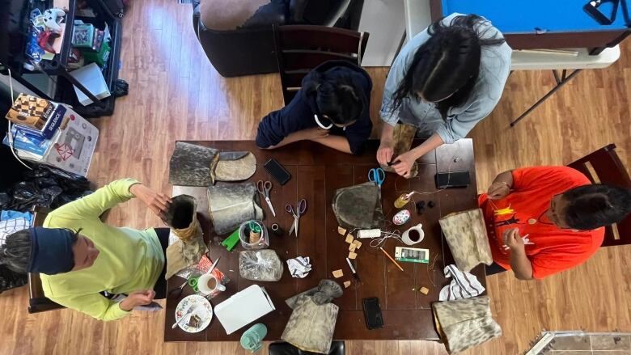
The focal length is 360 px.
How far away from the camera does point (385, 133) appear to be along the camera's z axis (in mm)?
1793

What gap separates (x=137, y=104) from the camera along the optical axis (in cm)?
289

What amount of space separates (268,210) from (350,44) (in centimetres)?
95

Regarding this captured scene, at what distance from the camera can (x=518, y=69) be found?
1980mm

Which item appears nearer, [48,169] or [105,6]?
[48,169]

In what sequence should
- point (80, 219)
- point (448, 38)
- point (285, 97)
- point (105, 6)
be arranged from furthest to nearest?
point (105, 6) > point (285, 97) > point (80, 219) > point (448, 38)

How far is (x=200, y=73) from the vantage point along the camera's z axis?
9.75 ft

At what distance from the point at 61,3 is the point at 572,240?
314 centimetres

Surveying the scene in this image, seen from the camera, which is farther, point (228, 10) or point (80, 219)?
point (228, 10)

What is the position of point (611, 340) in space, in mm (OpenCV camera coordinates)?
(1987, 1093, 2432)

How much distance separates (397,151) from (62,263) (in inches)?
58.4

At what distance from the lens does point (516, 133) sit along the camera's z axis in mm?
2773

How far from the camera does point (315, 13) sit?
2146mm

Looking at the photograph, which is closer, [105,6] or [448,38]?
[448,38]

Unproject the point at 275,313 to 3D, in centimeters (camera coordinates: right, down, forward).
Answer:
(-18, 61, 161)

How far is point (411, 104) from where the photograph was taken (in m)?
1.77

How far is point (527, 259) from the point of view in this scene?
1635 mm

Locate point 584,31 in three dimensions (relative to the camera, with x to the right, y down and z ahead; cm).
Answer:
(126, -68, 170)

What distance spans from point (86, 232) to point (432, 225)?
5.08 feet

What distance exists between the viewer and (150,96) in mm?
2912

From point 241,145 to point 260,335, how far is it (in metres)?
0.89

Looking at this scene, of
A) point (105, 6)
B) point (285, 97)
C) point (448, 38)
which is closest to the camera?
point (448, 38)

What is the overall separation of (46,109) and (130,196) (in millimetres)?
1064
